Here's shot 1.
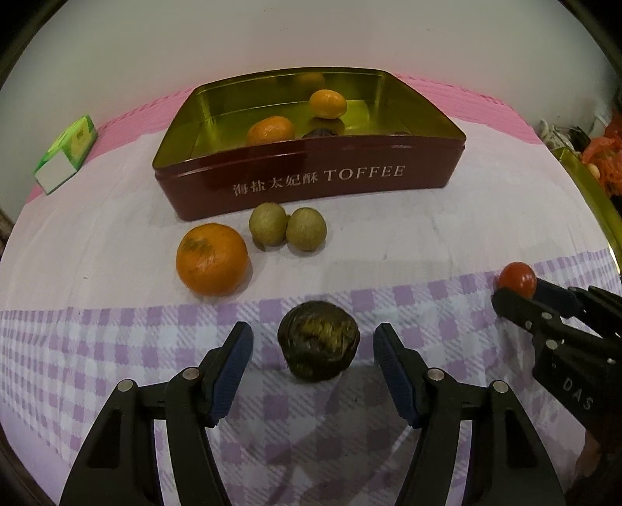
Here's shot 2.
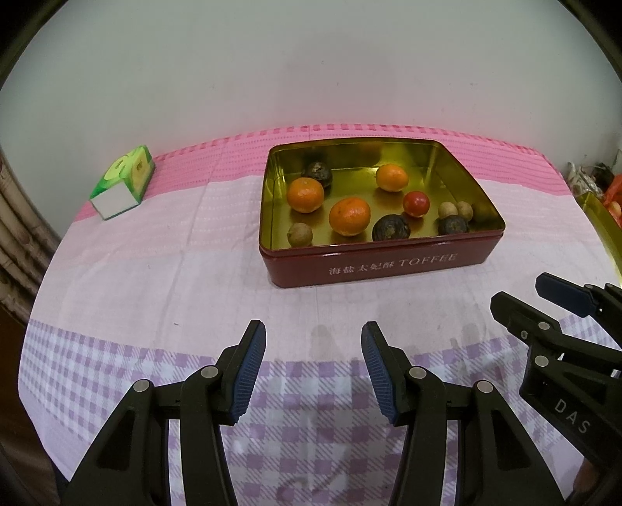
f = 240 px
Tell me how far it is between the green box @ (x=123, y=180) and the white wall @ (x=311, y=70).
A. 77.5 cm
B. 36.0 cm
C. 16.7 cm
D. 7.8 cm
B
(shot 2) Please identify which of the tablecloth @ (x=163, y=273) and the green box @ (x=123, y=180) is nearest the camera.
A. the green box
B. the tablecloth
B
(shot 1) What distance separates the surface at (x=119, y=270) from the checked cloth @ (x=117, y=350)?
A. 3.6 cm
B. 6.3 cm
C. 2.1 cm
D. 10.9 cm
B
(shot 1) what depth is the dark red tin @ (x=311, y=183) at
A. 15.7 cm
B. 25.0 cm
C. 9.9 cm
A
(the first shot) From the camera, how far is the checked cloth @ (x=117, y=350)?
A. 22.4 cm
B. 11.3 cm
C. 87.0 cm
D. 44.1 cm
B
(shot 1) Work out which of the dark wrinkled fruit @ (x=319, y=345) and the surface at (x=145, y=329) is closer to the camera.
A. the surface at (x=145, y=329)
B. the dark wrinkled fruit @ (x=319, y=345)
B
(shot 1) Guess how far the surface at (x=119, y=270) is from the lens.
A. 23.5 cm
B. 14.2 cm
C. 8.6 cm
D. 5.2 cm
B
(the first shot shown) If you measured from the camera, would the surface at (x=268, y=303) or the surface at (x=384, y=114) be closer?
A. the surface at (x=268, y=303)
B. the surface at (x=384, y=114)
A
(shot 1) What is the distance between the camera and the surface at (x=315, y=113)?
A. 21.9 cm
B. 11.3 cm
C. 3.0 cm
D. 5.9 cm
A
